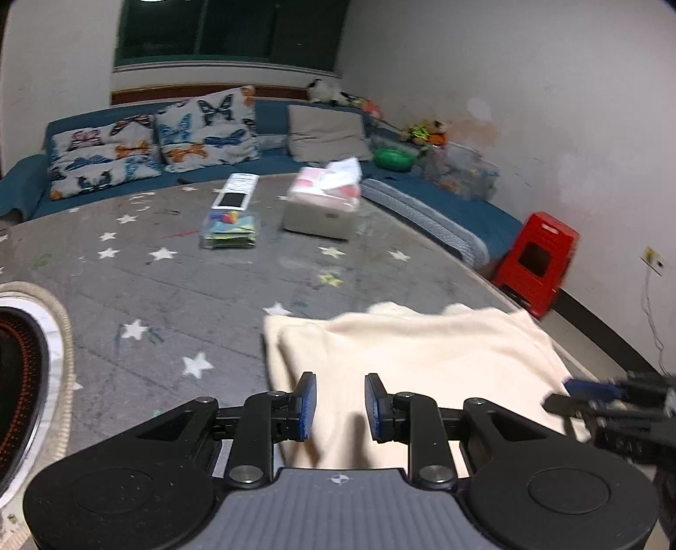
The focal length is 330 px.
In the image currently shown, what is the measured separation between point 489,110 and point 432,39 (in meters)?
0.784

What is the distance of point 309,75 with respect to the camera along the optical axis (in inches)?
102.67

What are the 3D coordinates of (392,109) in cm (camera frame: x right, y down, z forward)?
(45.2, -139.6, 247.3)

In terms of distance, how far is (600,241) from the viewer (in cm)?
144.8

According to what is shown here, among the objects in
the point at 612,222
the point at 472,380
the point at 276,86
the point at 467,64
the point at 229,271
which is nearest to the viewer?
the point at 472,380

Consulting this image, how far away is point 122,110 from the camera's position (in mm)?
1397

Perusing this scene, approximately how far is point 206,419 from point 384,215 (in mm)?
484

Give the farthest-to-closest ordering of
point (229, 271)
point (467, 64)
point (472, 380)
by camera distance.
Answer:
point (467, 64) > point (229, 271) > point (472, 380)

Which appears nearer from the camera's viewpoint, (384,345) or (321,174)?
(384,345)

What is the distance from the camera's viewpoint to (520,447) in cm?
6.0

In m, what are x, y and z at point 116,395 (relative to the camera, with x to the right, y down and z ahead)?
(-0.156, 0.081, 0.178)

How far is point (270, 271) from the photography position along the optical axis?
1.105 ft

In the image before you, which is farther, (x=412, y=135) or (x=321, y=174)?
(x=412, y=135)

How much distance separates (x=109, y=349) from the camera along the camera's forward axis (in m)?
0.208

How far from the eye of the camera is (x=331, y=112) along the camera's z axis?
7.118 feet

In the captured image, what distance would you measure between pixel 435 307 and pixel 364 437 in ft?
0.651

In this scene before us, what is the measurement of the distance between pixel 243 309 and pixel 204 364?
7.0 cm

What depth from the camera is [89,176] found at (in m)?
1.210

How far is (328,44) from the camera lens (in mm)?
2668

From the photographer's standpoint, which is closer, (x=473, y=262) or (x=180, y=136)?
(x=473, y=262)

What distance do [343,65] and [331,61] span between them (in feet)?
0.495

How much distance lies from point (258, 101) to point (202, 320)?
2.076 meters

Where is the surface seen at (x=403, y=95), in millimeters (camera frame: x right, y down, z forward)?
(525, -1473, 2353)
